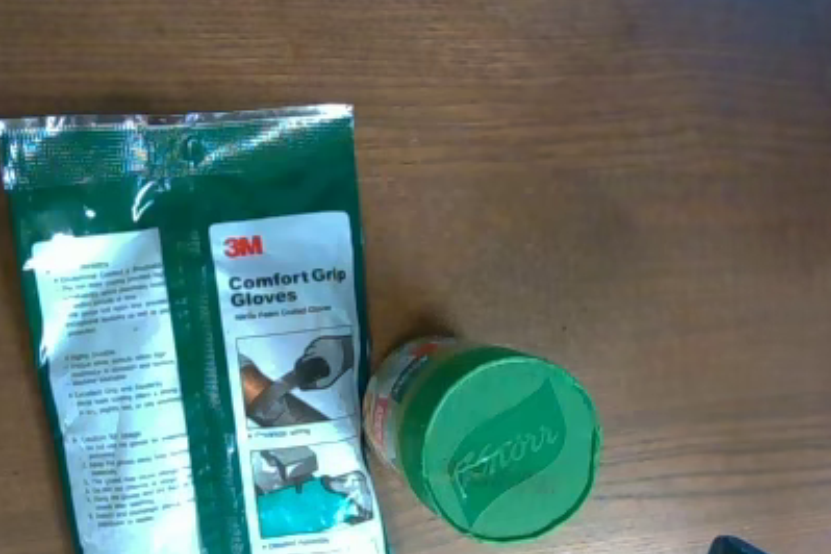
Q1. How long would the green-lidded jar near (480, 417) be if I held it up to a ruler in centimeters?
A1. About 9.1 cm

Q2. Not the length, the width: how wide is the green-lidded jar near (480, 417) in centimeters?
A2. About 6.2 cm

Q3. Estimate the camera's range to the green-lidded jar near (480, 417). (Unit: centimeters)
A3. About 22.5 cm

